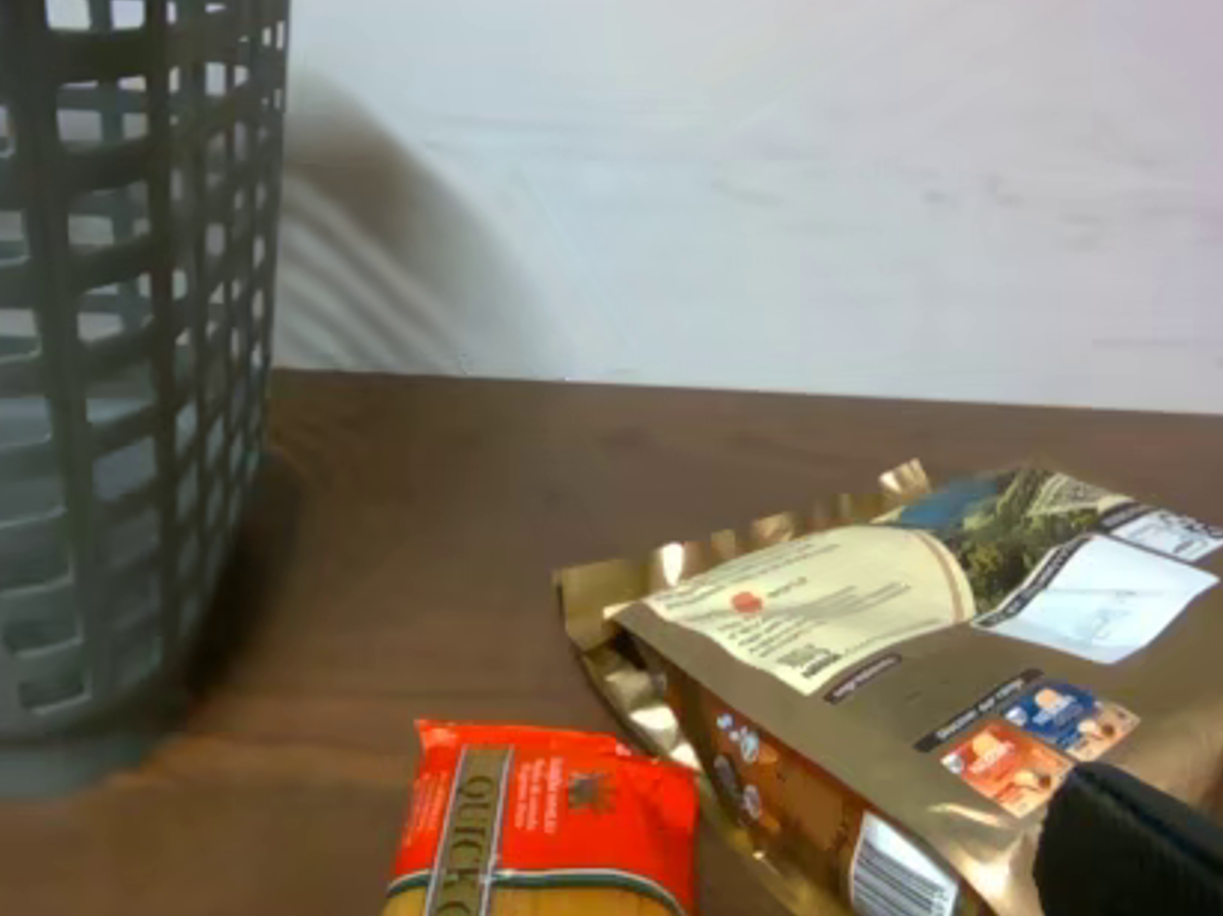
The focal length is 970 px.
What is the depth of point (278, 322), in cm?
61.7
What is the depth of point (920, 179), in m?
0.57
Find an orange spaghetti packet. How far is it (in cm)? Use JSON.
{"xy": [540, 893], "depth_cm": 25.5}
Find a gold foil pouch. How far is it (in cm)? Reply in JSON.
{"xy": [968, 700], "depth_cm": 26.3}
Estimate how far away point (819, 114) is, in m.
0.55
